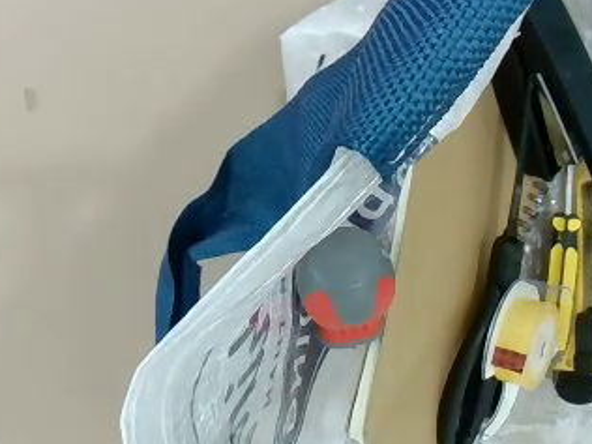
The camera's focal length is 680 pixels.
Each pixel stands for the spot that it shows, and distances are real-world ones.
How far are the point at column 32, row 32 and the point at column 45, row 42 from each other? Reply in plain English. The straight-line distance between the point at column 32, row 32 and the point at column 45, row 42 is 0.9 centimetres.
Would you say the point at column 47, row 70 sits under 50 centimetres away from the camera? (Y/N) Y.
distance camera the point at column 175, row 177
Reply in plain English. The distance between the camera and the point at column 175, row 177 comes out to 35.7 centimetres.
